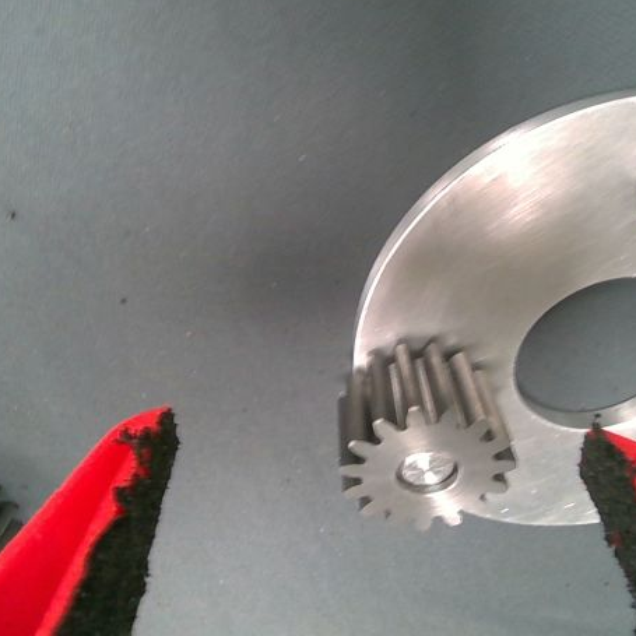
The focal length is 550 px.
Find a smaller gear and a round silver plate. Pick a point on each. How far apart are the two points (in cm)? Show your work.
Smaller gear: pixel (432, 453), depth: about 12.8 cm
Round silver plate: pixel (531, 222), depth: about 12.9 cm
Offset across the image: about 5.9 cm
Depth offset = 12.9 - 12.8 = 0.1 cm
Distance = sqrt(offset across the image^2 + depth offset^2) = sqrt(5.9^2 + 0.1^2) = 5.9 cm
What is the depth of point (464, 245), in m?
0.13
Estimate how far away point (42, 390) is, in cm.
16.0
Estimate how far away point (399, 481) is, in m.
0.13
